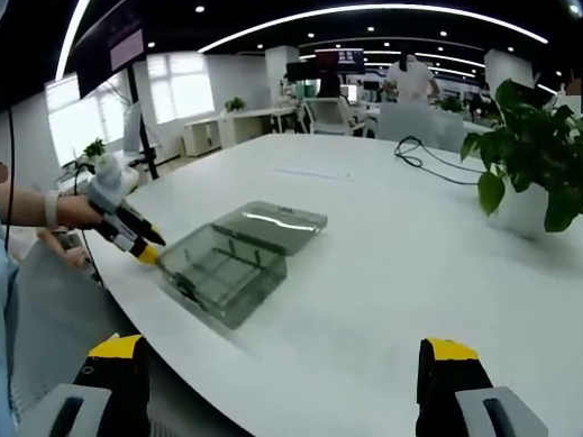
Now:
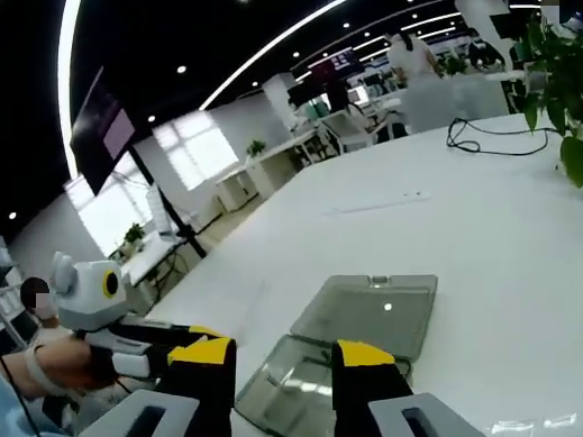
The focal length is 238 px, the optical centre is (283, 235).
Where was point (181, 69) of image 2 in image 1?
[199, 8]
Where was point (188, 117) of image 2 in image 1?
[184, 54]
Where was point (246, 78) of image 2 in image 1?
[254, 38]
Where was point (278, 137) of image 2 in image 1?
[259, 102]
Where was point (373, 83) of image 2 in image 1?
[370, 89]
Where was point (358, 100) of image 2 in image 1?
[348, 97]
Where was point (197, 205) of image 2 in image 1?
[161, 139]
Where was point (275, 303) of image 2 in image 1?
[206, 215]
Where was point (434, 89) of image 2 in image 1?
[413, 112]
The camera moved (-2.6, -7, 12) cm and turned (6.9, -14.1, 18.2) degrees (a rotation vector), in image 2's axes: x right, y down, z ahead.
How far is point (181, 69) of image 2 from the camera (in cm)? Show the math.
In image 1: (199, 8)
Lens distortion: too large to triangulate
Estimated depth ~ 303.8 cm
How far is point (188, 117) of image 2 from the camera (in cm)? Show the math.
In image 1: (184, 54)
Lens distortion: too large to triangulate
Estimated depth ~ 474.4 cm
